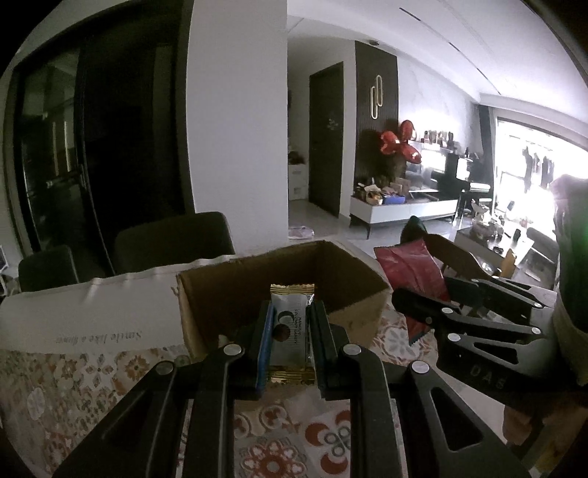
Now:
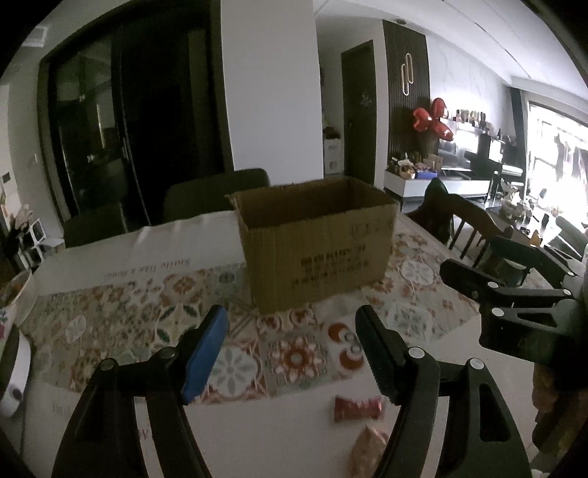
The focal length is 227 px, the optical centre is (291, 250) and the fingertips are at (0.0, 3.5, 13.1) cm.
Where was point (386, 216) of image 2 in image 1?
[375, 307]
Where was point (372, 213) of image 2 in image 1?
[358, 309]
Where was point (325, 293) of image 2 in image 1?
[297, 385]
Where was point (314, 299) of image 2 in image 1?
[285, 394]
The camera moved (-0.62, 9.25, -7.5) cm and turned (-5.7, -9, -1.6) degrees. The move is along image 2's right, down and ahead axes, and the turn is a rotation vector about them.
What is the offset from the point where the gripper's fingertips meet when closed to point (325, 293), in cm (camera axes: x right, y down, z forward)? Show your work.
Same point in image 1: (297, 385)
Lens distortion: too large to triangulate
Depth by eye ≈ 35.0 cm
Right of the camera ≈ 5.4 cm
Down from the camera ≈ 6.8 cm
Offset = (right, down, depth) - fingertips = (5.4, 6.8, 35.0) - (0.0, 3.5, 13.1) = (5.4, 3.3, 21.9) cm
Would the fingertips close on that exact spot? no
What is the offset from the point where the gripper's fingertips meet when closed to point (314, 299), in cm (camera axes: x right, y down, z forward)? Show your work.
Same point in image 1: (285, 394)
Lens distortion: too large to triangulate
Depth by eye ≈ 35.0 cm
Right of the camera ≈ 3.6 cm
Down from the camera ≈ 7.8 cm
Offset = (right, down, depth) - fingertips = (3.6, 7.8, 35.0) - (0.0, 3.5, 13.1) = (3.6, 4.3, 21.9) cm
Would the fingertips close on that exact spot? no
